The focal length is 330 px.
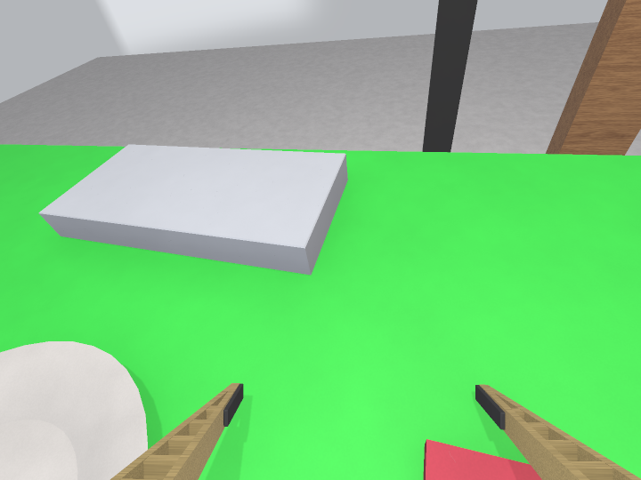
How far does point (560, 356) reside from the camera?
0.161 meters

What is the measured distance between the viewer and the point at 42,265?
0.844 feet

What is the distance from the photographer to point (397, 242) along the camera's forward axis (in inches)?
9.00

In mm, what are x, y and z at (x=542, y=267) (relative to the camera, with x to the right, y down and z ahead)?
(136, 17, 199)

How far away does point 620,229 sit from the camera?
0.212 m

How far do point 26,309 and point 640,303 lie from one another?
1.246ft

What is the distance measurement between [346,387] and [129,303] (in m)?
0.155

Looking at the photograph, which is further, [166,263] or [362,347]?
[166,263]

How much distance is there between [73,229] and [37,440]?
6.41 inches

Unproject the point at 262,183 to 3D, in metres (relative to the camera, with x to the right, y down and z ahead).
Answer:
(-0.045, -0.044, 0.252)

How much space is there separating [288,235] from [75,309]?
0.155 metres

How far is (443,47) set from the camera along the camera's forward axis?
1162 millimetres

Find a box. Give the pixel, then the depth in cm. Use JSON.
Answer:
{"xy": [208, 204], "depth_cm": 24.1}

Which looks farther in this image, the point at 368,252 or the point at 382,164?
the point at 382,164

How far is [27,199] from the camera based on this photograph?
0.333 m

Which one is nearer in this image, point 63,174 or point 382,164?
point 382,164

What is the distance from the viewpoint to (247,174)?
0.264 meters

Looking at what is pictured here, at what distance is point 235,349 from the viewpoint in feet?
0.607
